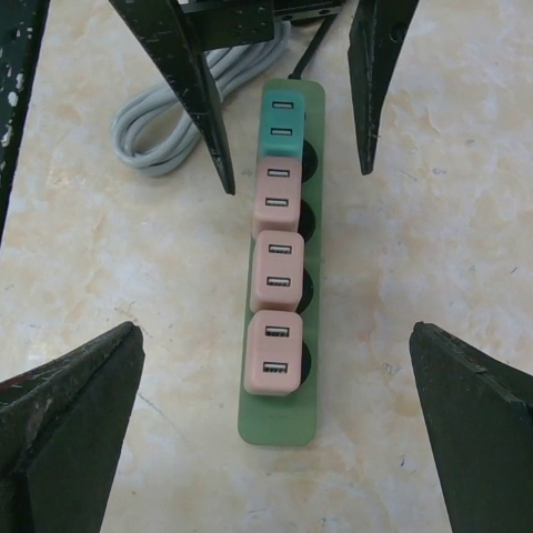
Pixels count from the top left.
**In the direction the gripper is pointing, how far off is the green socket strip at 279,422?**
3 centimeters

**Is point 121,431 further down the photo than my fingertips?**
yes

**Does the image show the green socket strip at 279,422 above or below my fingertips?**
below

